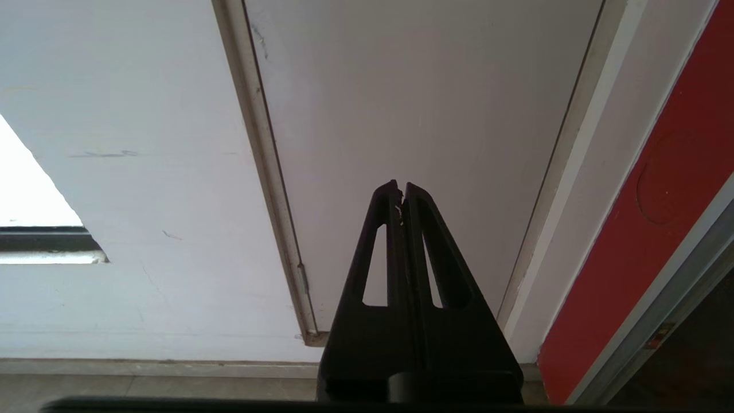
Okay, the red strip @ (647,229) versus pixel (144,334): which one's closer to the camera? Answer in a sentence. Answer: The red strip @ (647,229) sits closer.
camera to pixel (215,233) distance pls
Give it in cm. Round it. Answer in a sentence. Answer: Its depth is about 92 cm.
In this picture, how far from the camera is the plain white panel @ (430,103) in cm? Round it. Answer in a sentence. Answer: It's about 68 cm away.
